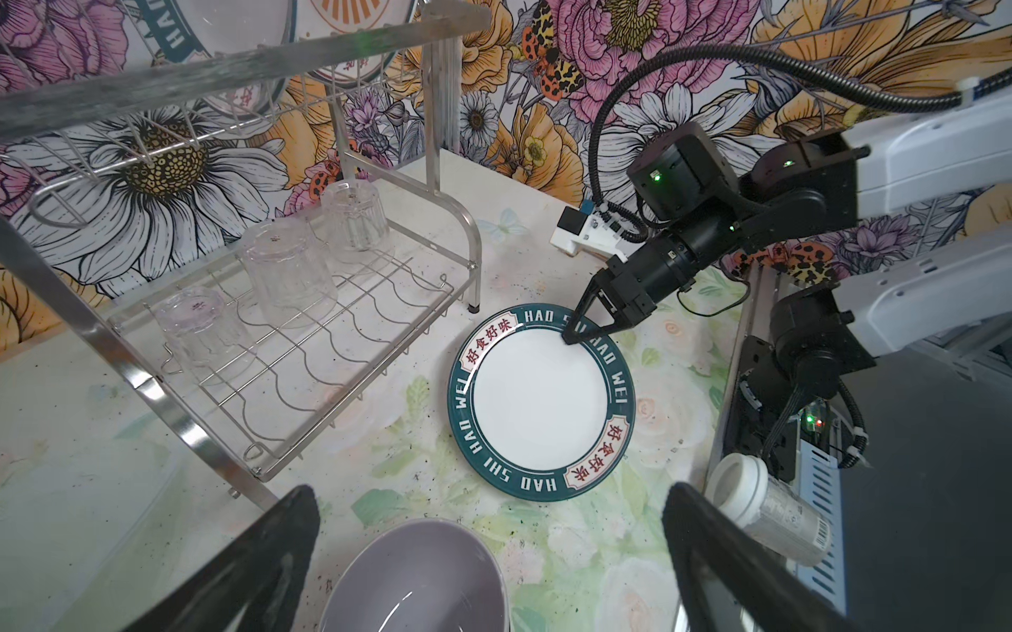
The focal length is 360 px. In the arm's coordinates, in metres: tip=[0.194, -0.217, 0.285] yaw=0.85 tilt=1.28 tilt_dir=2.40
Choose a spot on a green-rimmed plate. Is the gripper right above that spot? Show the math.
Green-rimmed plate: at (539, 398)
Going straight down, the gripper lands: below the picture
Offset right in the picture ≈ 0.076 m
Offset up in the picture ≈ 0.195 m
Picture right, in the arm's axes = (cos(yaw), sin(yaw)) = (cos(0.85), sin(0.85)) = (0.660, 0.751)
Picture up, in the arm's axes = (-sin(yaw), cos(yaw)) = (-0.751, 0.660)
Move = offset right × picture right + offset up × picture up = 0.076 × (0.660, 0.751) + 0.195 × (-0.751, 0.660) = (-0.096, 0.186) m
Goal = tip + move = (0.194, -0.217) + (-0.096, 0.186) = (0.098, -0.031) m
Distance to move = √((-0.096)² + 0.186²) = 0.209 m
Lined up (within 0.02 m)? 0.209 ≥ 0.02, so no
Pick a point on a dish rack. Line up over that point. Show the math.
Dish rack: at (247, 422)
Going straight down, the gripper lands: below the picture
Offset right in the picture ≈ -0.239 m
Offset up in the picture ≈ 0.165 m
Picture right, in the arm's axes = (cos(yaw), sin(yaw)) = (cos(0.85), sin(0.85)) = (0.660, 0.751)
Picture up, in the arm's axes = (-sin(yaw), cos(yaw)) = (-0.751, 0.660)
Move = offset right × picture right + offset up × picture up = -0.239 × (0.660, 0.751) + 0.165 × (-0.751, 0.660) = (-0.282, -0.071) m
Goal = tip + move = (0.194, -0.217) + (-0.282, -0.071) = (-0.088, -0.288) m
Distance to move = √((-0.282)² + (-0.071)²) = 0.291 m
Lined up to begin with (within 0.02 m)? 0.291 ≥ 0.02, so no
